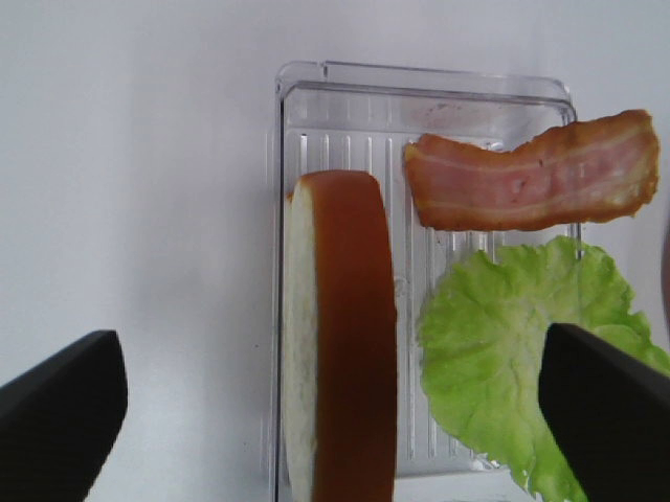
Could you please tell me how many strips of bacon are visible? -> There is one strip of bacon.
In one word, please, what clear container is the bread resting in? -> Tray
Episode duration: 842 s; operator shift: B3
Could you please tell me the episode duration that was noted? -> 842 s
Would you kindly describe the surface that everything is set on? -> It is a plain, light grey surface.
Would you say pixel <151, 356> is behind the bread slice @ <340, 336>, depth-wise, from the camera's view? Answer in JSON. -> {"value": true}
